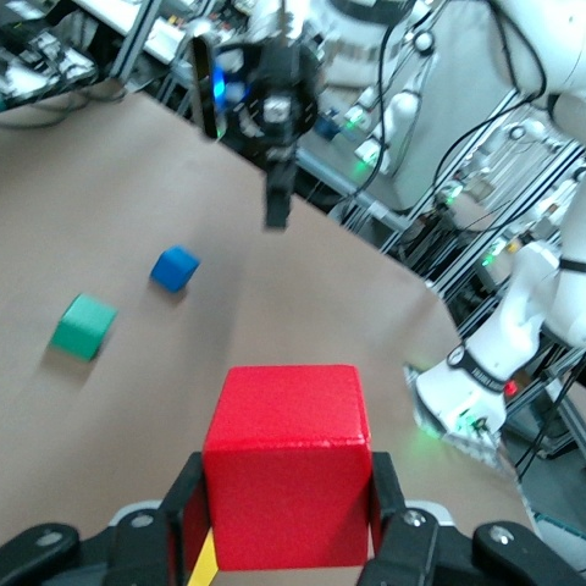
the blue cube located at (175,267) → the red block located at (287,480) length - 67cm
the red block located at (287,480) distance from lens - 14cm
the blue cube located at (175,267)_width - 6cm
